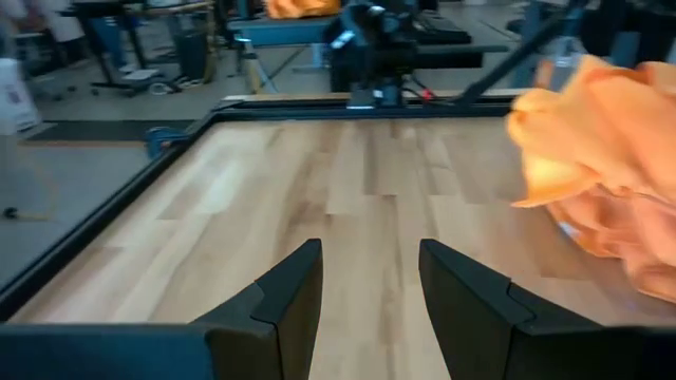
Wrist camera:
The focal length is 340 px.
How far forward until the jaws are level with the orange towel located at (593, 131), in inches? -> approximately 8.1 in
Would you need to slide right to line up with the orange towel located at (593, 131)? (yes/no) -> yes
